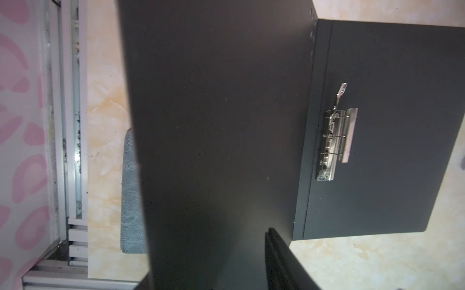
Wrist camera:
Is the gap between the fingertips and the metal clip at column 339, row 120 smaller than 4 inches? (yes/no) -> no
Determine the axial distance between the fingertips and the grey block at column 133, row 231. Give it in inches. Leave out the unit. -> 3.2
Can you see if the grey block at column 133, row 231 is left of the fingertips? (yes/no) -> yes
